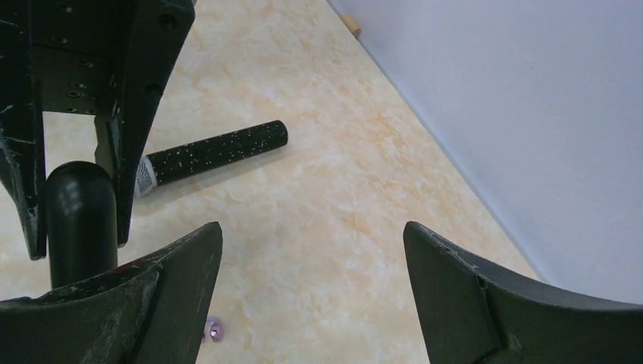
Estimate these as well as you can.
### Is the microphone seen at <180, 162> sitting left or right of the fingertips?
left

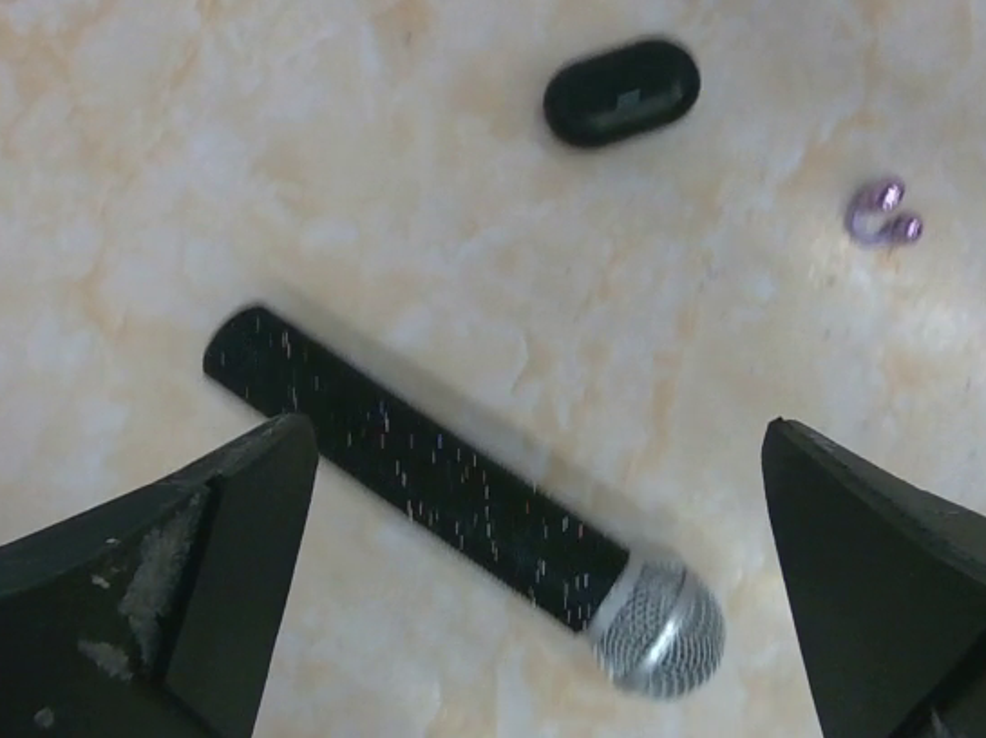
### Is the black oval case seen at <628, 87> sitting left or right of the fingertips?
right

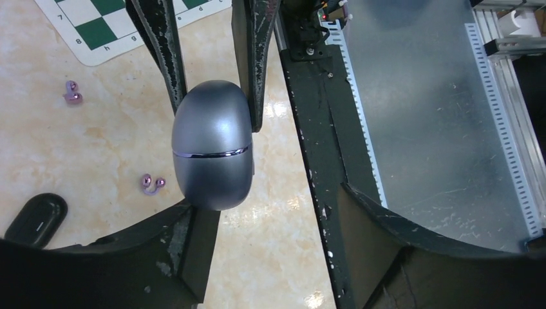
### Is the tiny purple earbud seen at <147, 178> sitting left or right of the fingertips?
left

